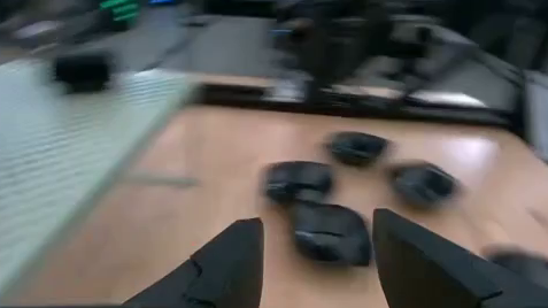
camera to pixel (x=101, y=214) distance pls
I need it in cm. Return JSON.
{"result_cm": 40}
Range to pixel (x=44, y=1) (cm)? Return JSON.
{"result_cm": 350}
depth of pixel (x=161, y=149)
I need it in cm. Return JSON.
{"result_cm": 53}
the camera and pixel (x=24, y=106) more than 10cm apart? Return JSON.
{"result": true}
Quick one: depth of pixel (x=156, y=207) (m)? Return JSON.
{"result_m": 0.42}
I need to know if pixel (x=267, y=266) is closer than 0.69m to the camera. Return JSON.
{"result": true}
